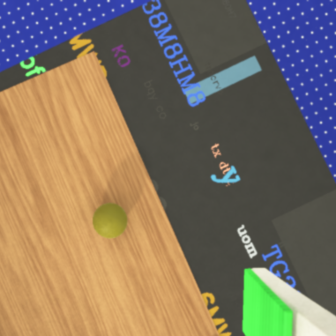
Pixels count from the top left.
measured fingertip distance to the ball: 27.5 cm.
